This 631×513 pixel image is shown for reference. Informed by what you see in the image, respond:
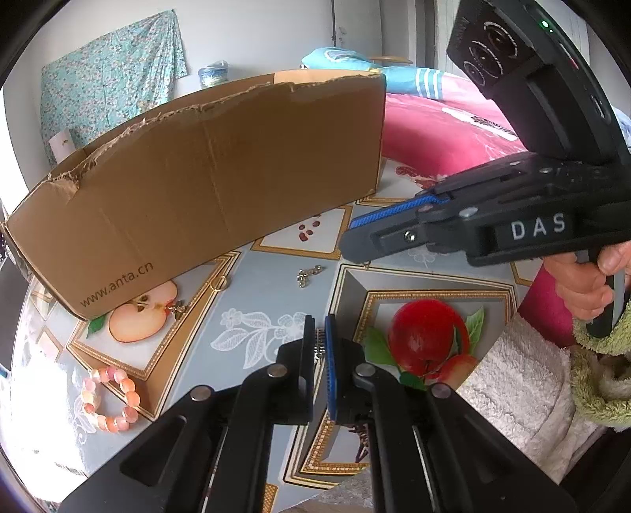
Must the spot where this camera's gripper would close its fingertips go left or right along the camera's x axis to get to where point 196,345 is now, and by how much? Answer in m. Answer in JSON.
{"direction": "left", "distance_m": 0.073}

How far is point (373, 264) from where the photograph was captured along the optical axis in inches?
6.53

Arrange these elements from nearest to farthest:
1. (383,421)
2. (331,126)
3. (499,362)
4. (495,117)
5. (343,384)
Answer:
(383,421) → (343,384) → (499,362) → (331,126) → (495,117)

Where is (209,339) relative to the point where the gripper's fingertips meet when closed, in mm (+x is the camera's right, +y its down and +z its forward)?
(-64, 10, 2)

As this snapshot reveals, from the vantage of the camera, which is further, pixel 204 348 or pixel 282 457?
pixel 204 348

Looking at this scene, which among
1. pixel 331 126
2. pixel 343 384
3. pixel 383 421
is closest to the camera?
pixel 383 421

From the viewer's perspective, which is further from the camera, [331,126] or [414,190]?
[414,190]

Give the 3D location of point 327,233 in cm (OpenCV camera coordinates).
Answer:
(0.9, -2.6, 19.0)

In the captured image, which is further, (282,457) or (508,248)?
(282,457)

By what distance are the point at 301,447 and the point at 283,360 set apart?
0.050 m

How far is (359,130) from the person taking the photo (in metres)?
0.167

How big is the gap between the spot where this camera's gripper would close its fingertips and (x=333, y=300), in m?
0.025

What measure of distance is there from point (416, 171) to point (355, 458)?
0.285 m

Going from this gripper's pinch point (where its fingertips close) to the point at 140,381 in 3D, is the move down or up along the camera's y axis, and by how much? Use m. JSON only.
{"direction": "down", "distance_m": 0.038}

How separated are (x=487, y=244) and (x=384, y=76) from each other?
159 millimetres

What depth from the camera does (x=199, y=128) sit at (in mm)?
110

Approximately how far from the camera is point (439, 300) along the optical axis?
141 mm

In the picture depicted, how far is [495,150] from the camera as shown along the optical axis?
0.808 feet

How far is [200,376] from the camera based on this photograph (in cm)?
11.7

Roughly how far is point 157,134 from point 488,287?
23.3 centimetres

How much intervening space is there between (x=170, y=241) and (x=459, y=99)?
26.84 inches

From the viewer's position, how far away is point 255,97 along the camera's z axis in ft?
0.372

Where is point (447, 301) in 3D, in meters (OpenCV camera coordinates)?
(0.084, 0.023, 0.140)

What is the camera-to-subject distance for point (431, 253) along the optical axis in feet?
0.556

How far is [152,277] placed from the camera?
0.155 meters

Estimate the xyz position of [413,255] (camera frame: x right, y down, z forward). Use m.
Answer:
(0.071, -0.008, 0.169)

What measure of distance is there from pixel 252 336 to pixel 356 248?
7.7cm
